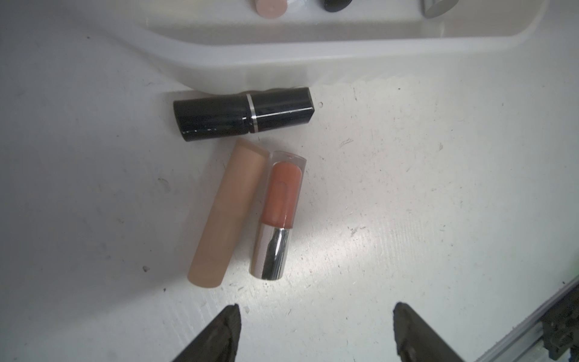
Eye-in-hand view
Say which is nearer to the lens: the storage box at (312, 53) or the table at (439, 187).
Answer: The storage box
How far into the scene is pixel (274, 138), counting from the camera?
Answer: 14.4 centimeters
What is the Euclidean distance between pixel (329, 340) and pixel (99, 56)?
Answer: 23.9 centimeters
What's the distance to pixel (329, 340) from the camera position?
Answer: 17.6 centimeters
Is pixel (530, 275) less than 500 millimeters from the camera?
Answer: Yep
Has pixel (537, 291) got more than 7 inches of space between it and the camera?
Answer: Yep
